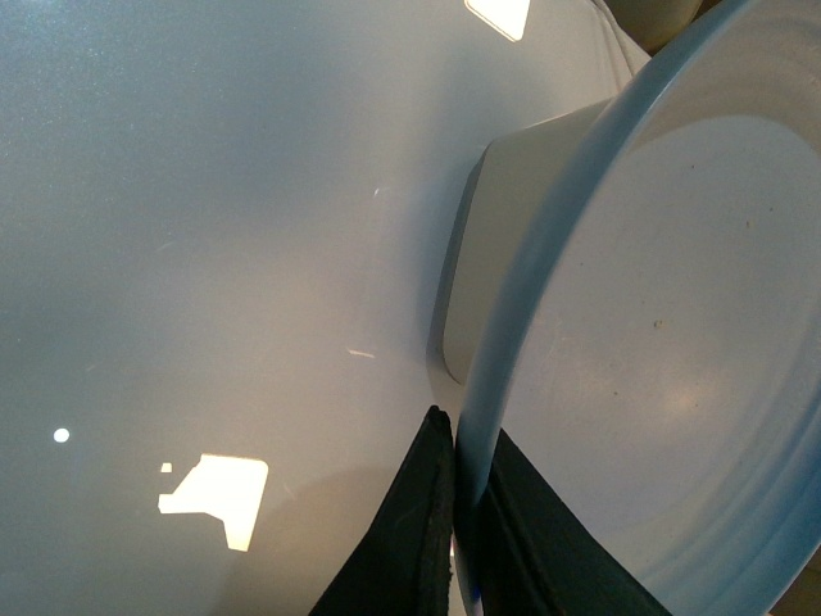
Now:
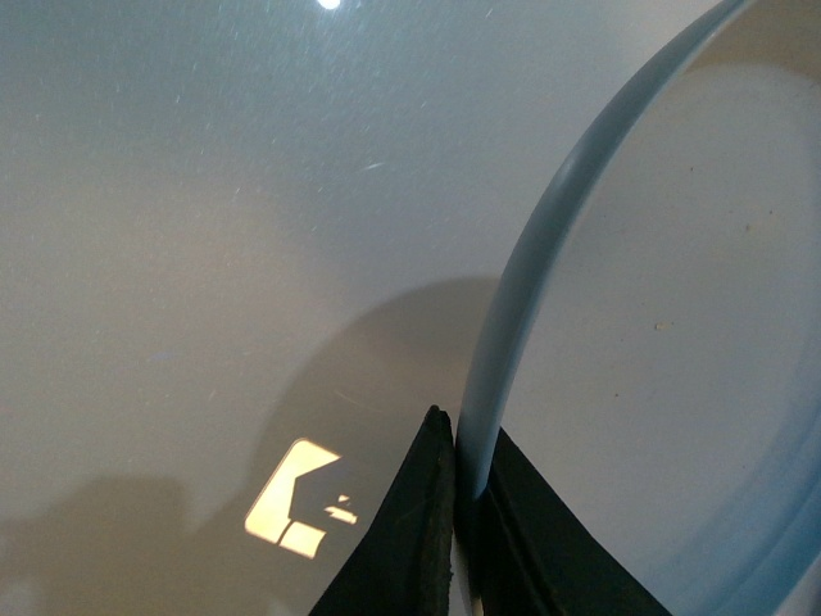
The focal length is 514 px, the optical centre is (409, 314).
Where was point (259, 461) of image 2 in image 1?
out of view
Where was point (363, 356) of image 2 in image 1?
out of view
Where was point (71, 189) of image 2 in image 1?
out of view
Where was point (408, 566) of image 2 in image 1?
on the gripper
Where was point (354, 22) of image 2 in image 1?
out of view
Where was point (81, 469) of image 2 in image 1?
out of view
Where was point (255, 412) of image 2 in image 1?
out of view
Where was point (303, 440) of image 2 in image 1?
out of view
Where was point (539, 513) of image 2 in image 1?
on the gripper
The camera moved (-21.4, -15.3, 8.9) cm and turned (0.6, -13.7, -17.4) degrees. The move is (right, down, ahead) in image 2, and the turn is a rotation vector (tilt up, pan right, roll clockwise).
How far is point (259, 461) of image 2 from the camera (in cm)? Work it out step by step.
Match in image 1: out of view, so can't triangulate
Depth ~ 21.0 cm
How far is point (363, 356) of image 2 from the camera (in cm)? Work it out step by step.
Match in image 1: out of view, so can't triangulate
Depth ~ 21.5 cm
